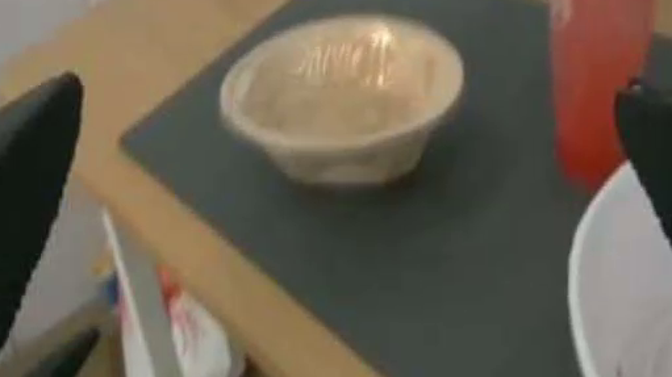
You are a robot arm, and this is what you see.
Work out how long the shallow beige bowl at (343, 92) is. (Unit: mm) 205
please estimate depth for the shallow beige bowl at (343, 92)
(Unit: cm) 59.8
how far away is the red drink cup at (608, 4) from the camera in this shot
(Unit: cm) 42.8
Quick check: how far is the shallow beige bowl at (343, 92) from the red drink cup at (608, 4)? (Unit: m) 0.241
